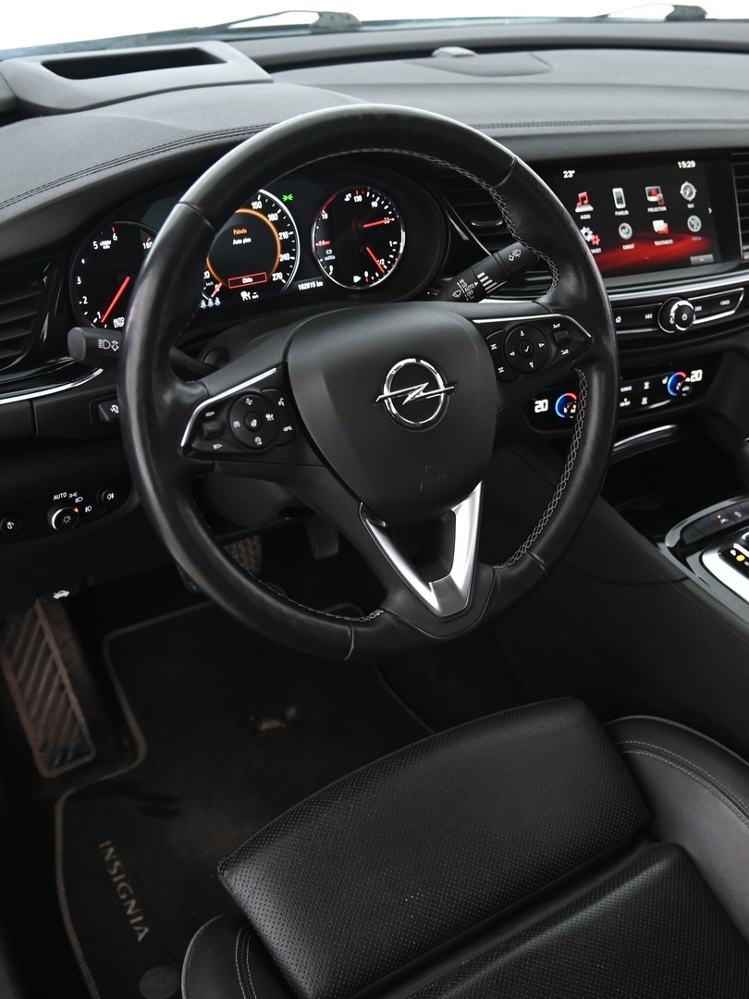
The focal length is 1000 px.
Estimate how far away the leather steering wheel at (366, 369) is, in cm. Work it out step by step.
Edges: (366, 104), (366, 658)
Real size ≈ 38.7 cm
Size in the image = 658 - 104 = 554 px
Depth = focal length × real size / size in the image = 1000 × 38.7 / 554 = 69.9 cm
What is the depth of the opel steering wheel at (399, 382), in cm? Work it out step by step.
Edges: (367, 103), (367, 658)
Real size ≈ 38.7 cm
Size in the image = 658 - 103 = 555 px
Depth = focal length × real size / size in the image = 1000 × 38.7 / 555 = 69.7 cm
